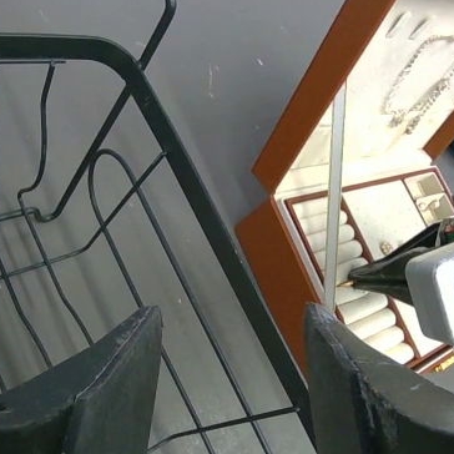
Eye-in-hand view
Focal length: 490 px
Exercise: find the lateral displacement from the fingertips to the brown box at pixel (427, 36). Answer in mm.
Right 137 mm.

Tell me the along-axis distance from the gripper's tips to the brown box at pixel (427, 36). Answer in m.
Around 0.257 m.

